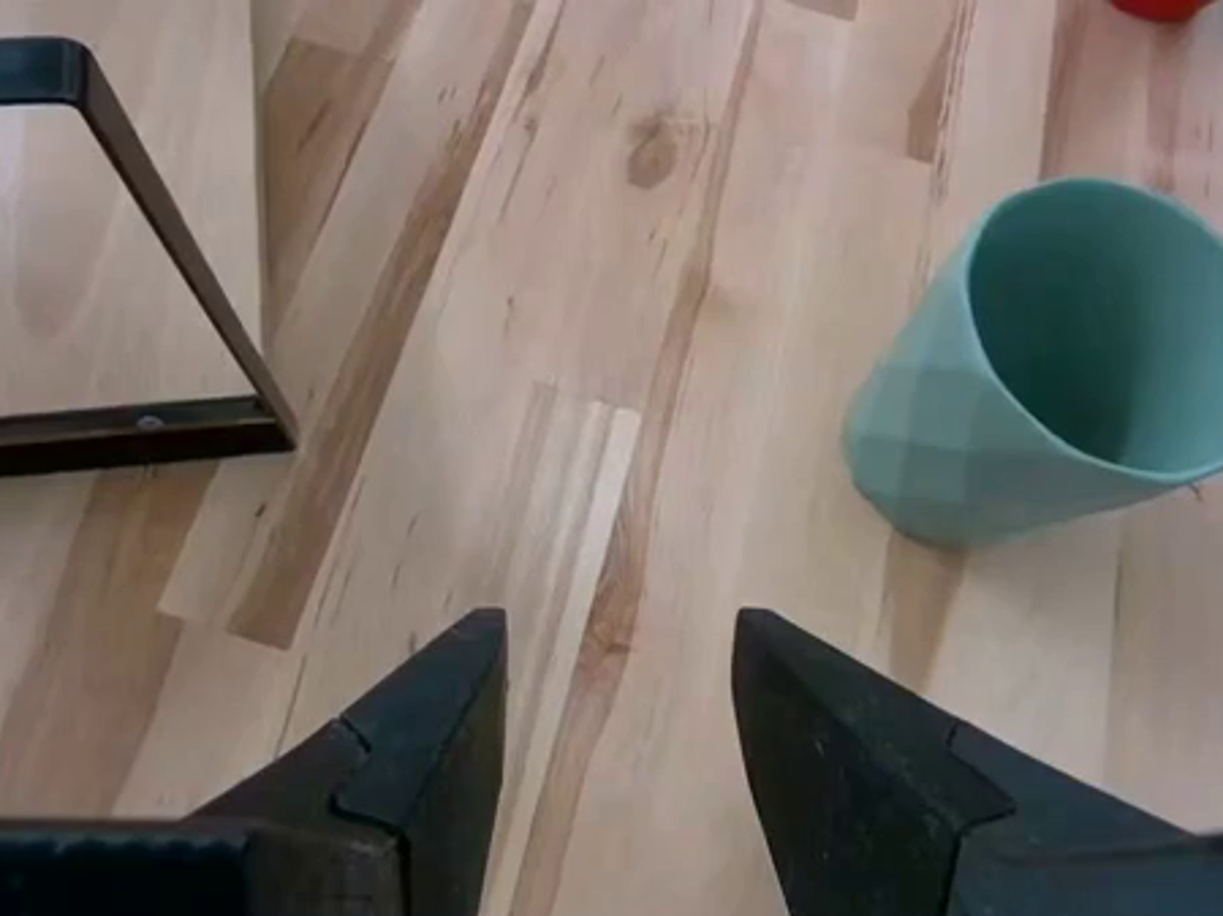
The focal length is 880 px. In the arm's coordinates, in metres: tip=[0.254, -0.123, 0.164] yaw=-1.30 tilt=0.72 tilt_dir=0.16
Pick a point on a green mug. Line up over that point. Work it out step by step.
Green mug: pixel (1074, 384)
Going straight down, the gripper lands at: (532, 760)
Gap right in the image ~ 0.177 m
Gap up in the image ~ 0.117 m
Image right, in the arm's axes = (cos(yaw), sin(yaw)) = (cos(-1.30), sin(-1.30)) = (0.267, -0.964)
Image up, in the arm's axes = (-sin(yaw), cos(yaw)) = (0.964, 0.267)
Move = gap right * image right + gap up * image up = 0.177 * (0.267, -0.964) + 0.117 * (0.964, 0.267) = (0.160, -0.139) m
Target = tip + move = (0.254, -0.123) + (0.160, -0.139) = (0.414, -0.262) m
Length of the move = sqrt(0.160**2 + (-0.139)**2) = 0.212 m
Lined up before moving (within 0.02 m)? 0.212 >= 0.02, so no
